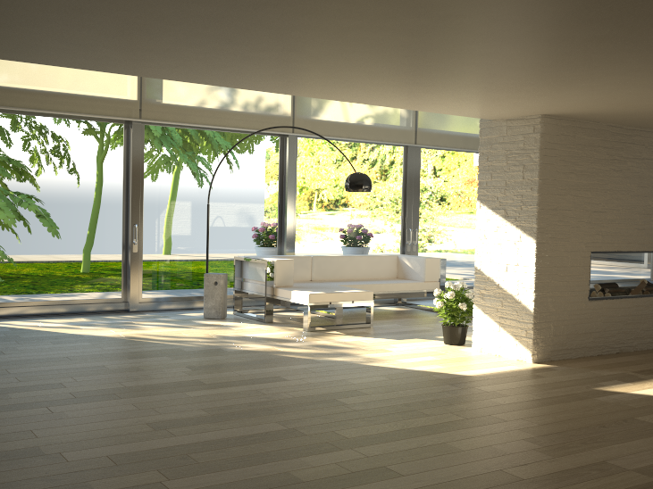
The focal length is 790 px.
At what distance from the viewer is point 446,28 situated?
3426mm

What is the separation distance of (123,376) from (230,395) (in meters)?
0.94

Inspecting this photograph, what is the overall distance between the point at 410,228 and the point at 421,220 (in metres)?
0.28

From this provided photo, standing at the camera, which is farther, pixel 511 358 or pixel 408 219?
pixel 408 219

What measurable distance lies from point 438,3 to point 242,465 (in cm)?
214

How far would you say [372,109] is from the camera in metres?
10.1

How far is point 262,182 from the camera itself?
9526 mm

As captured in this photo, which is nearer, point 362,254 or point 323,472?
point 323,472

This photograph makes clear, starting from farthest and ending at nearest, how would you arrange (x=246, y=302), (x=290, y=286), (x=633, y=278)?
1. (x=633, y=278)
2. (x=246, y=302)
3. (x=290, y=286)

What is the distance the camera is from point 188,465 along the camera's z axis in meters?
3.54

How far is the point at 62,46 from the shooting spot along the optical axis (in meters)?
4.11

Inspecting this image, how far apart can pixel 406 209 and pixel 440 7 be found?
750 cm

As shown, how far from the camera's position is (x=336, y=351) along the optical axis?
21.5 ft

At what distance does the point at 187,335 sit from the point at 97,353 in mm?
1108

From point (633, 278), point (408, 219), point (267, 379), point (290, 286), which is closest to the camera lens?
point (267, 379)

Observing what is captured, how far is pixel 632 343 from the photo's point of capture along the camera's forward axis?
6.84 m

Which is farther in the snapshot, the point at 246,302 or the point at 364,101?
the point at 246,302

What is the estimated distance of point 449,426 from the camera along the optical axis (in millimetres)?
4254

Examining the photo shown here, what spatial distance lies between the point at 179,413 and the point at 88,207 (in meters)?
4.64

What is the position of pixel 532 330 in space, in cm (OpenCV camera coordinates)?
(162, 68, 618)

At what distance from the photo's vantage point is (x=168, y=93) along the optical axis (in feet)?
28.5

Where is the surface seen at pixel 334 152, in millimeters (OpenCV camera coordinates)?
(103, -1159, 9948)

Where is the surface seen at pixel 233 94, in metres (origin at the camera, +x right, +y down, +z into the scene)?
(-1.06, -1.72, 9.11)
